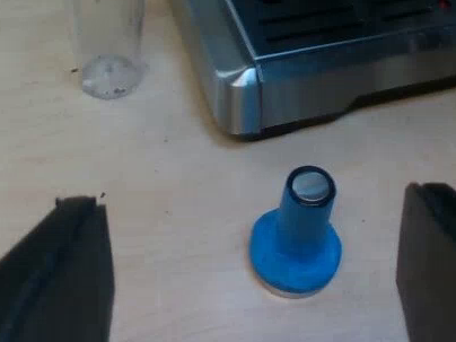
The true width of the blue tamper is 5 cm.
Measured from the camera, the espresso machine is 43 cm away.
